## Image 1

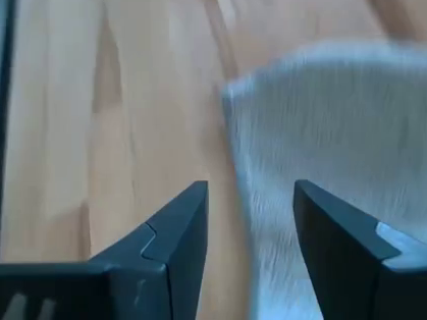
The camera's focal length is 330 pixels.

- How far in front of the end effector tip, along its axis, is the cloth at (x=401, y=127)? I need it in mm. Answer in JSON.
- {"estimate_mm": 63}
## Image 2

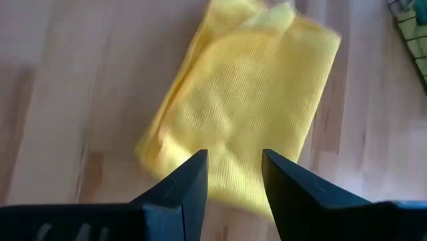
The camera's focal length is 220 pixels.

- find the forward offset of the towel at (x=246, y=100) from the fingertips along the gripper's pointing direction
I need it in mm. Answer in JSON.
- {"estimate_mm": 102}
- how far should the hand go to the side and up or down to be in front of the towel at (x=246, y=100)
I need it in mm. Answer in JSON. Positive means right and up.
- {"right_mm": 18, "up_mm": 2}
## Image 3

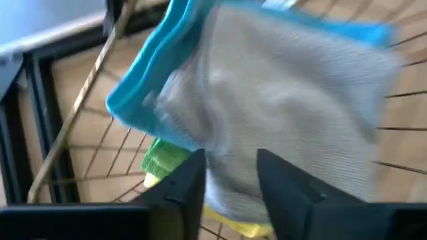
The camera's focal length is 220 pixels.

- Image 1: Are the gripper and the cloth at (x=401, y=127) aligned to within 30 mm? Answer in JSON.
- {"estimate": false}
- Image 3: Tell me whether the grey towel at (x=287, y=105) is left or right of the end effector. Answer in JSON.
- {"estimate": "right"}
